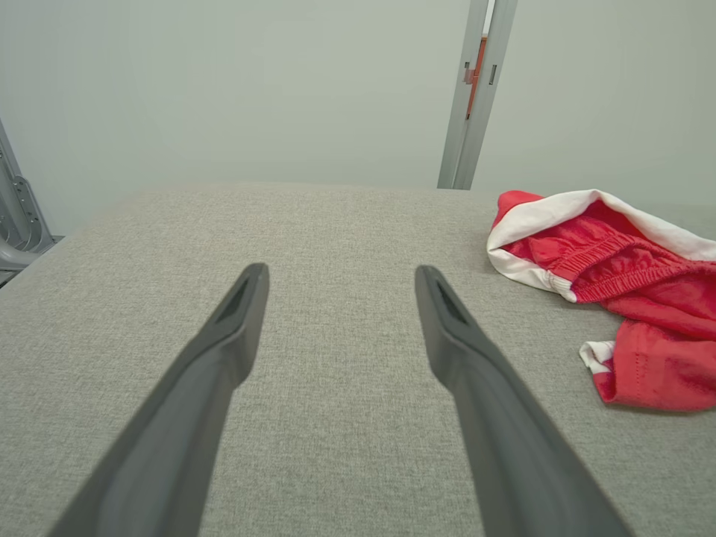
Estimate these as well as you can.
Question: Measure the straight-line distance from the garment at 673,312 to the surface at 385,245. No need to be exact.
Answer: Straight line: 22 centimeters.

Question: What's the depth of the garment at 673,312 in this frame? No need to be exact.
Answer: 26 centimeters or so.

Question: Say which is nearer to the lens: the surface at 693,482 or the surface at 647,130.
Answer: The surface at 693,482, I think.

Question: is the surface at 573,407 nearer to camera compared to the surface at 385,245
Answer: Yes

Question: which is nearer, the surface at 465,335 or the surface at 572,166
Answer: The surface at 465,335 is nearer.

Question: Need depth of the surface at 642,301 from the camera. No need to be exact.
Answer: That's 27 centimeters.

